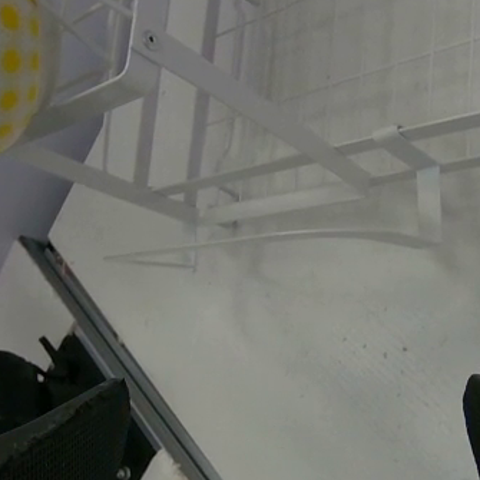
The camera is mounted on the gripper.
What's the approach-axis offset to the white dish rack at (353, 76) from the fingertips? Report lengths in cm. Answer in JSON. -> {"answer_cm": 35.3}
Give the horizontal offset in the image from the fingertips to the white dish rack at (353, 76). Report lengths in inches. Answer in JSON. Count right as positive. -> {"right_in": 1.6}
